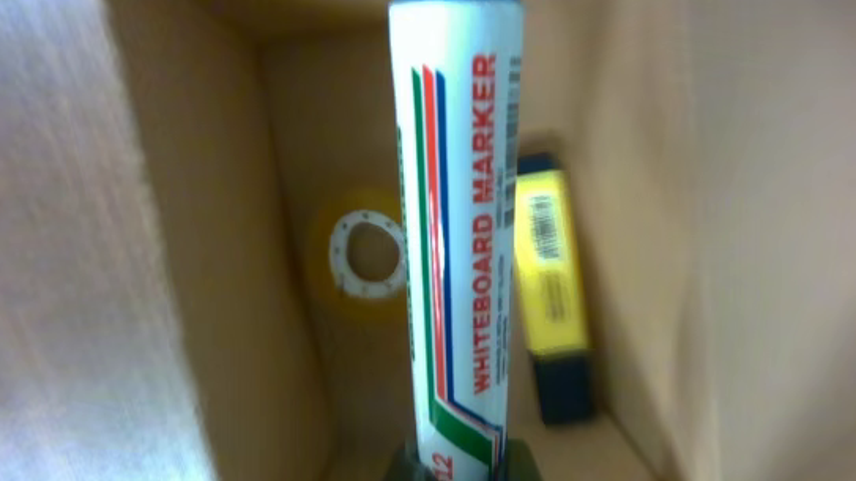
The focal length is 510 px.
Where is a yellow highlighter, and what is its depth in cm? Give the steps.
Location: (549, 273)
Edge pixels: (533, 154), (567, 423)
Apparent span = sqrt((567 - 533)**2 + (423 - 154)**2) = 271 px
Physical span ~ 11.7 cm
Distance from the camera = focal length * physical span / apparent span = 510 * 11.7 / 271 = 22.0 cm
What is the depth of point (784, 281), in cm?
15.3
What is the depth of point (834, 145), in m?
0.16
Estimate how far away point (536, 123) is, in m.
0.22
